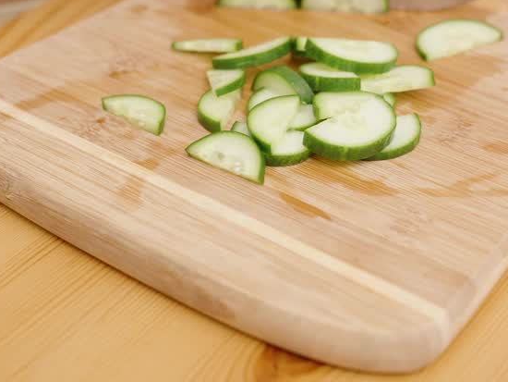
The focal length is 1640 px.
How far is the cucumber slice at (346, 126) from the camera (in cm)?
77.1
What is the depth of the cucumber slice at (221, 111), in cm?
79.8
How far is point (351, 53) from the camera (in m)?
0.833
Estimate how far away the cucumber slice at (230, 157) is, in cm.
77.0
